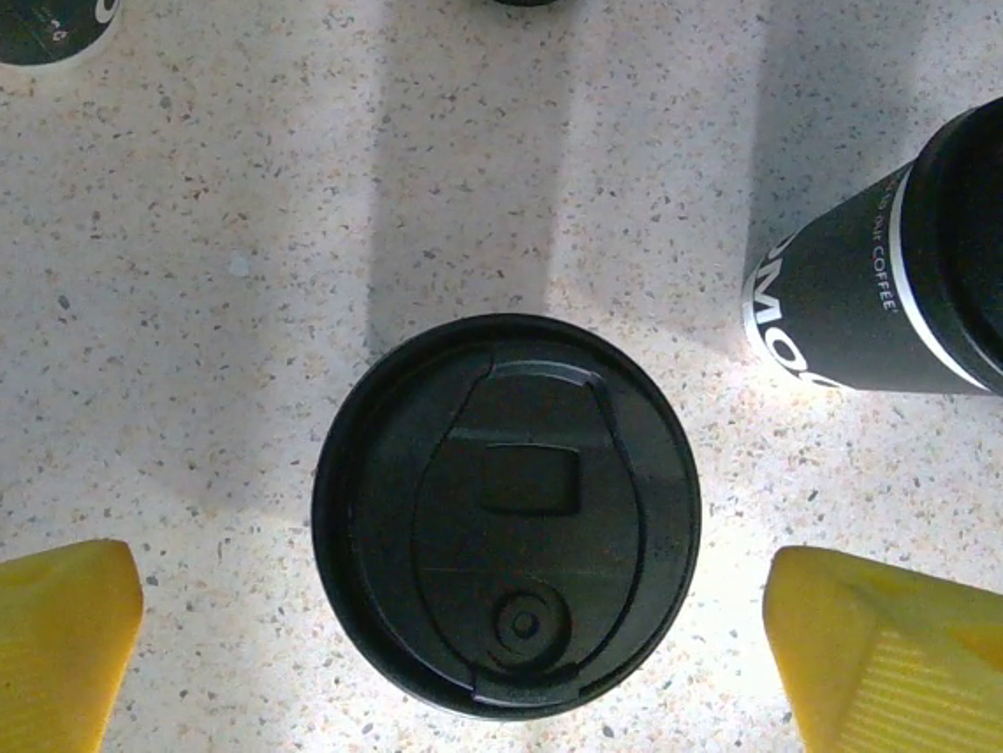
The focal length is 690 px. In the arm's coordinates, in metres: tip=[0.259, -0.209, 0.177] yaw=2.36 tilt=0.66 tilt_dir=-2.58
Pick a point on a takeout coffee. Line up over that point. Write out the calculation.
Takeout coffee: at (505, 512)
Going straight down, the gripper lands at: (413, 540)
Offset right in the picture ≈ 0.019 m
Offset up in the picture ≈ 0.005 m
Picture right, in the arm's axes = (cos(yaw), sin(yaw)) = (cos(2.36), sin(2.36)) = (-0.710, 0.704)
Picture up, in the arm's axes = (-sin(yaw), cos(yaw)) = (-0.704, -0.710)
Move = offset right × picture right + offset up × picture up = 0.019 × (-0.710, 0.704) + 0.005 × (-0.704, -0.710) = (-0.017, 0.010) m
New position = tip + move = (0.259, -0.209) + (-0.017, 0.010) = (0.242, -0.199) m
Length of the move = √((-0.017)² + 0.010²) = 0.01972 m
Already lined up (within 0.02 m)? 0.01972 < 0.02, so yes
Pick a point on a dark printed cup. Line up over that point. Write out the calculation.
Dark printed cup: at (863, 285)
Going straight down, the gripper lands at: (413, 540)
Offset right in the picture ≈ 0.137 m
Offset up in the picture ≈ 0.065 m
Picture right, in the arm's axes = (cos(yaw), sin(yaw)) = (cos(2.36), sin(2.36)) = (-0.710, 0.704)
Picture up, in the arm's axes = (-sin(yaw), cos(yaw)) = (-0.704, -0.710)
Move = offset right × picture right + offset up × picture up = 0.137 × (-0.710, 0.704) + 0.065 × (-0.704, -0.710) = (-0.143, 0.050) m
New position = tip + move = (0.259, -0.209) + (-0.143, 0.050) = (0.116, -0.159) m
Length of the move = √((-0.143)² + 0.050²) = 0.151 m
Already lined up (within 0.02 m)? 0.151 ≥ 0.02, so no
